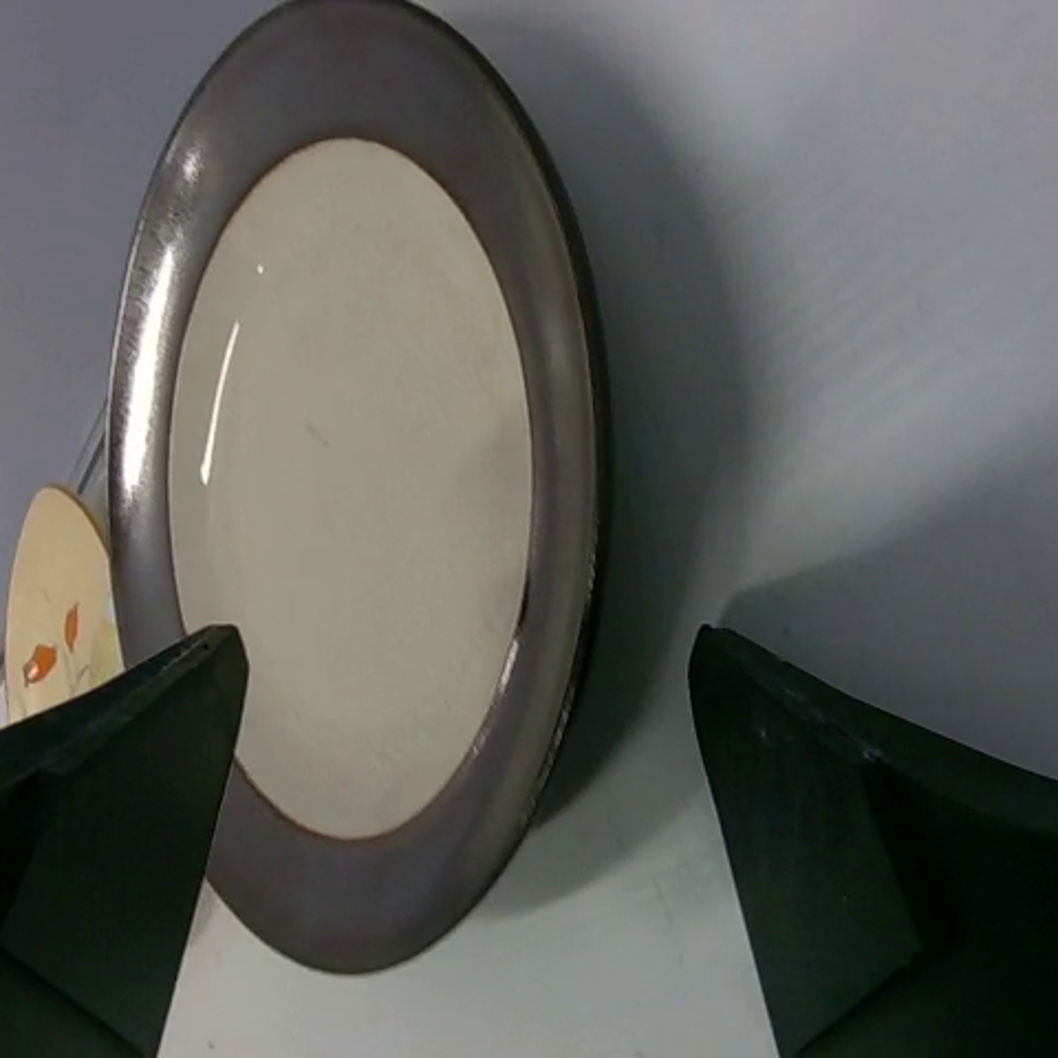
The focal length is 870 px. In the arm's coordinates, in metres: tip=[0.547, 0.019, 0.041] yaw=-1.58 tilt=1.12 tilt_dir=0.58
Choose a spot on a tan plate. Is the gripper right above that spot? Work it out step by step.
Tan plate: at (62, 640)
Where the gripper would land: (518, 640)
Gap right in the image ~ -0.324 m
Gap up in the image ~ -0.034 m
Image right, in the arm's axes = (cos(yaw), sin(yaw)) = (cos(-1.58), sin(-1.58)) = (-0.009, -1.000)
Image up, in the arm's axes = (-sin(yaw), cos(yaw)) = (1.000, -0.009)
Move = gap right * image right + gap up * image up = -0.324 * (-0.009, -1.000) + (-0.034) * (1.000, -0.009) = (-0.031, 0.324) m
Goal = tip + move = (0.547, 0.019) + (-0.031, 0.324) = (0.516, 0.343) m
Length of the move = sqrt((-0.031)**2 + 0.324**2) = 0.325 m
Lined up (within 0.02 m)? 0.325 >= 0.02, so no
